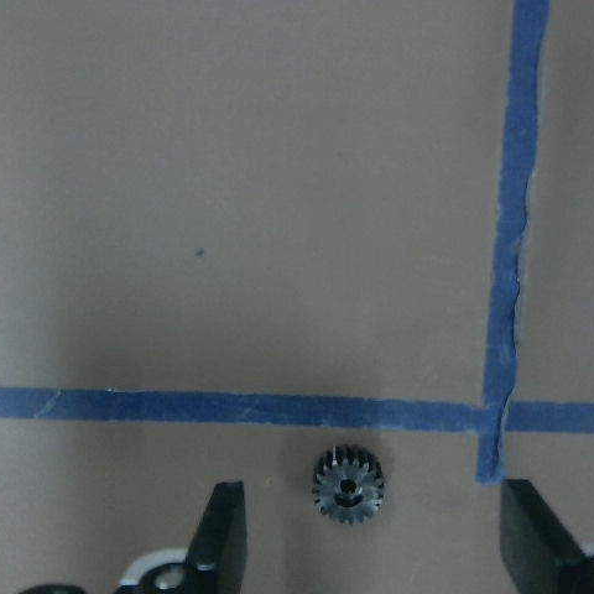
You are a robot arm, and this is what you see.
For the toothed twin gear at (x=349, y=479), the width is 2.1 cm.
